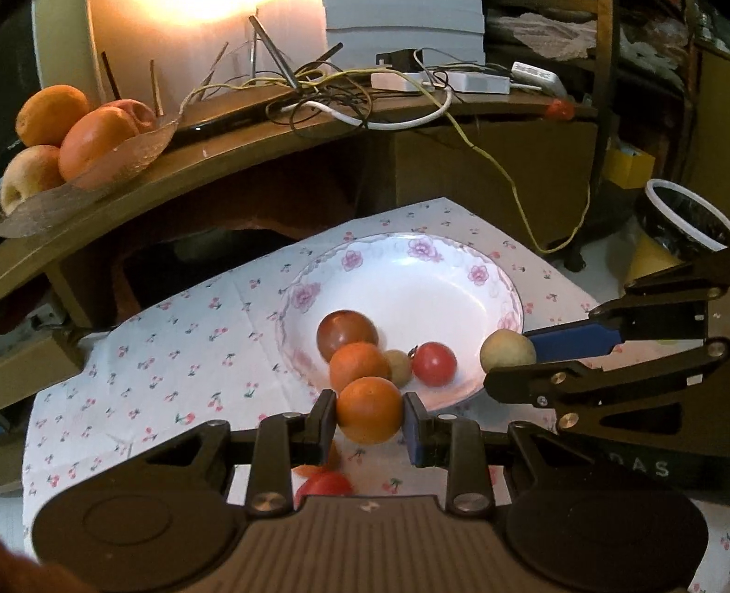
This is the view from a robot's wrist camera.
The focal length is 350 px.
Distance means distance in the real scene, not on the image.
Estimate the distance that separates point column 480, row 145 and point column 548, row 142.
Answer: Around 152 mm.
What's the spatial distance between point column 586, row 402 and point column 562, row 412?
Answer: Roughly 9 mm.
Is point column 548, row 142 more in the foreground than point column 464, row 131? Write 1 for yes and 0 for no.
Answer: 0
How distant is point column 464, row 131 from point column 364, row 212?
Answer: About 187 mm.
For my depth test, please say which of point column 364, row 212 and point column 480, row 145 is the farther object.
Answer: point column 364, row 212
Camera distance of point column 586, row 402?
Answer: Roughly 93 mm from the viewpoint.
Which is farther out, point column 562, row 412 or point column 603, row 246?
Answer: Farther: point column 603, row 246
